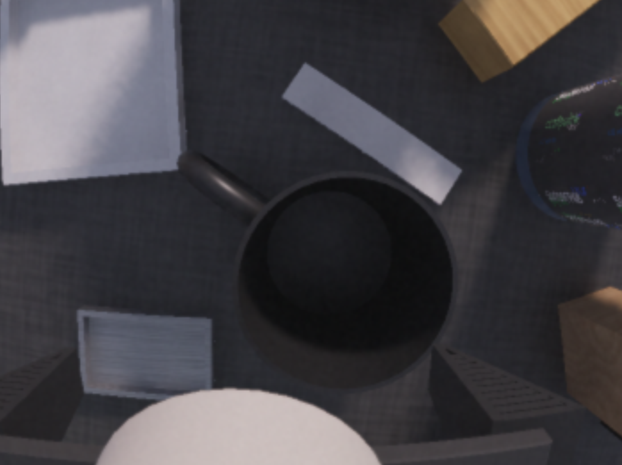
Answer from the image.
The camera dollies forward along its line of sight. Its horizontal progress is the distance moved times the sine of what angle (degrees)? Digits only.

6

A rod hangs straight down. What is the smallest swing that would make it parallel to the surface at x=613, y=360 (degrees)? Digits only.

0

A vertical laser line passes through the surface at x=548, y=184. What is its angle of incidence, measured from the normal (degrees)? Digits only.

90

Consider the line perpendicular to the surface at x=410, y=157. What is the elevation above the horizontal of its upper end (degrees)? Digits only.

90

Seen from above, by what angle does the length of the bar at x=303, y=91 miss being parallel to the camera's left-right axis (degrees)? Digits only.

34

